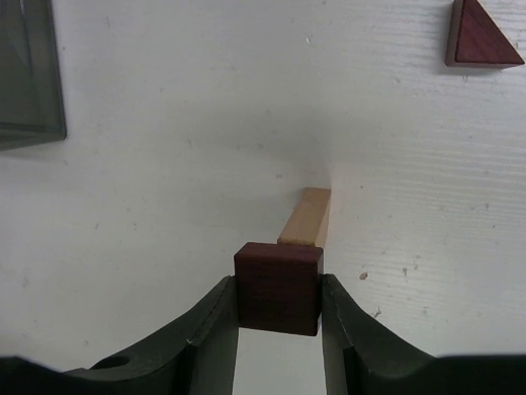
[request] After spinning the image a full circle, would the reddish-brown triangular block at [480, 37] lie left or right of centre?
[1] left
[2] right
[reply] 2
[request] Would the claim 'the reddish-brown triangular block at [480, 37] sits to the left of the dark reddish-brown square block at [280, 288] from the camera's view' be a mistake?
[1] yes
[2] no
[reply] 1
